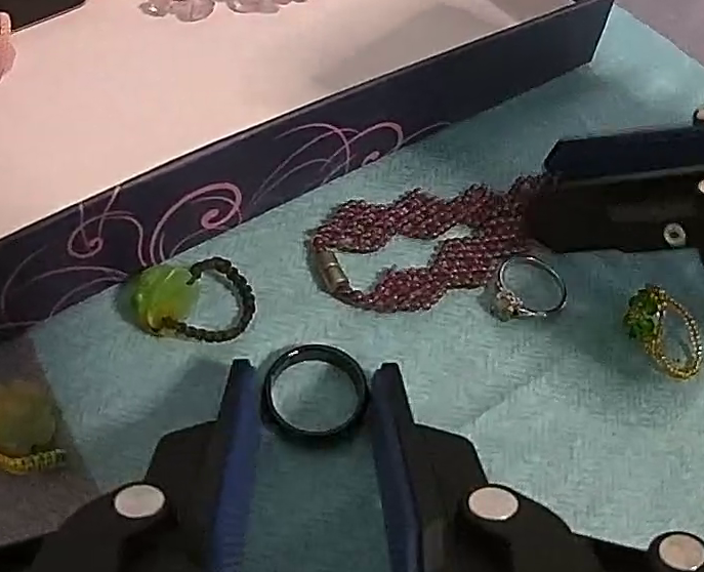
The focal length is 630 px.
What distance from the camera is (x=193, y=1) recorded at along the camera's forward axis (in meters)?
0.202

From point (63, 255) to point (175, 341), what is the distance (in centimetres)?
3.1

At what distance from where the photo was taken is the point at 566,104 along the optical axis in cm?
19.3

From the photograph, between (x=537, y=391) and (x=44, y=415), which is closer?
(x=44, y=415)

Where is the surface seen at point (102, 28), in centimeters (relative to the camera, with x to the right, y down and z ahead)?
(-8.6, -8.8, 19.2)

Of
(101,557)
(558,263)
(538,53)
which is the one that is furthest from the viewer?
(538,53)

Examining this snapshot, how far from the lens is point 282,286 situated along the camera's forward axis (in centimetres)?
14.5

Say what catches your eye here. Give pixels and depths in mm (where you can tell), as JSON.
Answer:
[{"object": "teal cloth", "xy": [511, 417], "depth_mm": 133}, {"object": "dark ring", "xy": [314, 392]}]

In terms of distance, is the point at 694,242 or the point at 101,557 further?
the point at 694,242

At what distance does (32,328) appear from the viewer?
0.132 meters

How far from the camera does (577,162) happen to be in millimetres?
158

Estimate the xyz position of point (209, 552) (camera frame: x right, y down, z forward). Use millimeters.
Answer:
(-18, 35, 75)

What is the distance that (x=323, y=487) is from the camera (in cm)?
12.1

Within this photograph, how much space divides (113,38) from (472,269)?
140 mm

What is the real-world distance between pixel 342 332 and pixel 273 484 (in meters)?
0.038

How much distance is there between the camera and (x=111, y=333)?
0.134m

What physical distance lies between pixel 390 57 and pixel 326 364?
111mm

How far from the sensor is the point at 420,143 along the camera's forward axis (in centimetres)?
17.5
